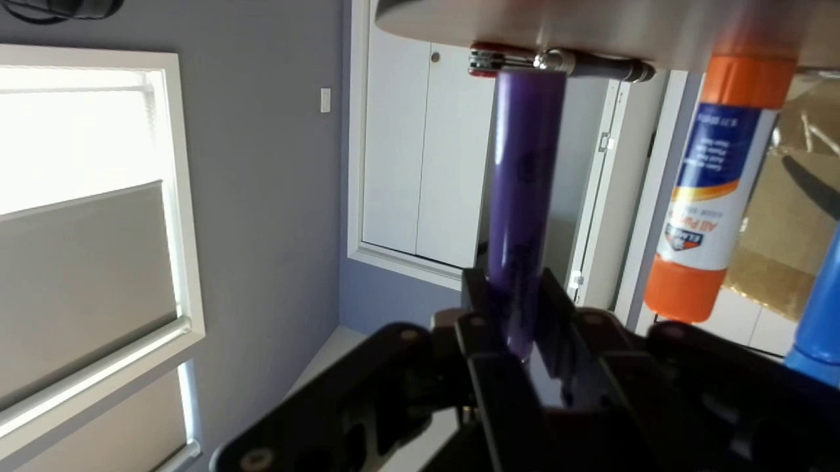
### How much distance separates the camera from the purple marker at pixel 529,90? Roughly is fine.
Approx. 12 cm.

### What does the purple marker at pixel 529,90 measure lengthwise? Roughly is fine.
Approx. 6 cm.

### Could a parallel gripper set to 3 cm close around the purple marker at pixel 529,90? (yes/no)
Yes.

